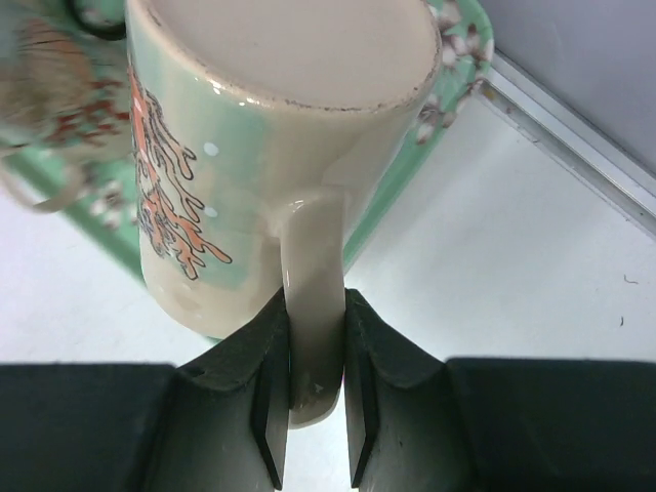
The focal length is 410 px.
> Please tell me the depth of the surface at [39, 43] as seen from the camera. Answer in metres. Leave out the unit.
0.238
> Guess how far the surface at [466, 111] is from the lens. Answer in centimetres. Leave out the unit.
28.3
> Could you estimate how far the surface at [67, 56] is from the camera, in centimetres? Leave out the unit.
25.5
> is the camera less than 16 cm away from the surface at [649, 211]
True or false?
False
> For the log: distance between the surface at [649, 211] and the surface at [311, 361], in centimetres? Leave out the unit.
27.6
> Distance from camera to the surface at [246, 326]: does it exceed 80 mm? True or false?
True
